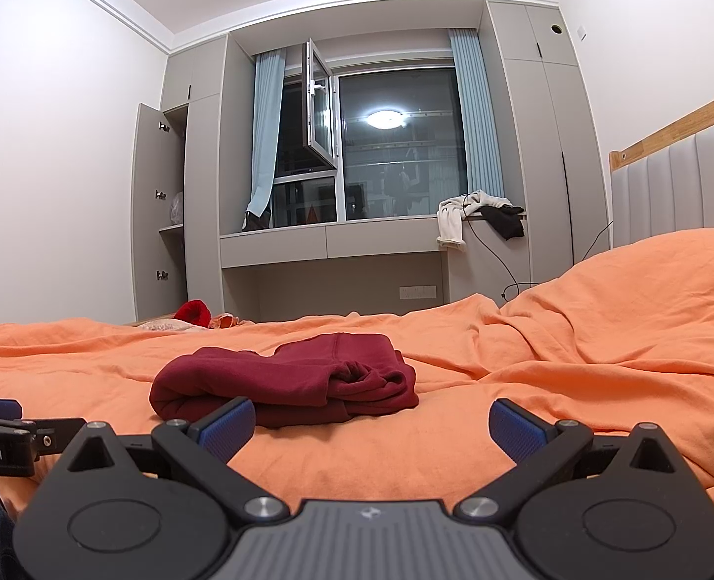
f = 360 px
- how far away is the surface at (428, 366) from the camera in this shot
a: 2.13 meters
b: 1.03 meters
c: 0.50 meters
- c: 0.50 meters
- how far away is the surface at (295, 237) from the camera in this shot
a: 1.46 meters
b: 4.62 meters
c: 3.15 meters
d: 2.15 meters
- d: 2.15 meters
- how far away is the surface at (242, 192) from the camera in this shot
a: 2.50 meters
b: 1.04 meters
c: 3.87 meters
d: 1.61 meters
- a: 2.50 meters
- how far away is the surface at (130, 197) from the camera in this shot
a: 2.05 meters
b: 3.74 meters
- a: 2.05 meters
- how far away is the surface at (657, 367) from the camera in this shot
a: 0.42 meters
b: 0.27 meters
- b: 0.27 meters
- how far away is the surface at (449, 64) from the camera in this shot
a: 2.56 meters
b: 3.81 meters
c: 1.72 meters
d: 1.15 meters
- a: 2.56 meters
